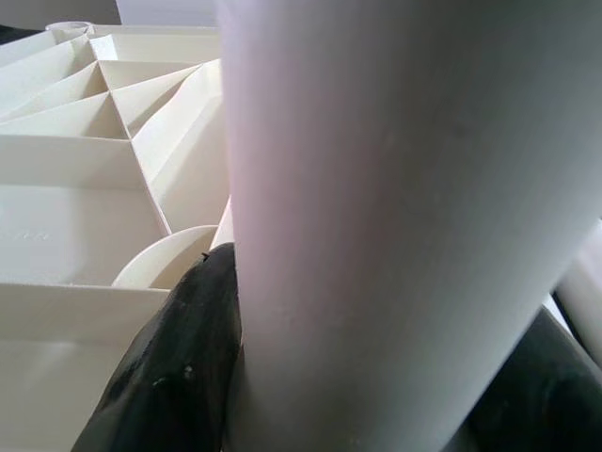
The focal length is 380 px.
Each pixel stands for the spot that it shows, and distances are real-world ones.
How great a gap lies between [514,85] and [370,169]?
1.9 cm

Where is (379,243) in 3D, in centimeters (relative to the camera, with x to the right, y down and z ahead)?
(1.1, 0.3, 5.2)

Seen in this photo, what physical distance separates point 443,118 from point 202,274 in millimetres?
49

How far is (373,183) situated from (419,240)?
1.0cm

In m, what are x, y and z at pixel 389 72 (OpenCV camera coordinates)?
(0.010, -0.017, 0.044)

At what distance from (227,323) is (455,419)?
1.57 inches

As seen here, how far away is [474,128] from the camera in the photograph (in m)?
0.045

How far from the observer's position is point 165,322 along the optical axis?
0.061m

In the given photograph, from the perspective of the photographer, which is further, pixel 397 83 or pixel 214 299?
pixel 214 299

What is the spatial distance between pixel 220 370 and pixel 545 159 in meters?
0.056

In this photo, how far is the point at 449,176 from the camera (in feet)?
0.156

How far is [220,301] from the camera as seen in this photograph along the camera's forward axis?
0.217ft

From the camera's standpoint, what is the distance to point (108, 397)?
0.056 metres

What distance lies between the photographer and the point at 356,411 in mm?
56

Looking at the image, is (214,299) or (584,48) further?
(214,299)

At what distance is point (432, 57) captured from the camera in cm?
4.3

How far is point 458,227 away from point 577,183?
0.63 inches

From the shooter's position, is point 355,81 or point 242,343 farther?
point 242,343

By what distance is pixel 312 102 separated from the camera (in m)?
0.047

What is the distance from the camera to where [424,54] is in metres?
0.043

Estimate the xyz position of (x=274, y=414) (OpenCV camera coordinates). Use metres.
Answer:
(-0.004, 0.032, 0.062)
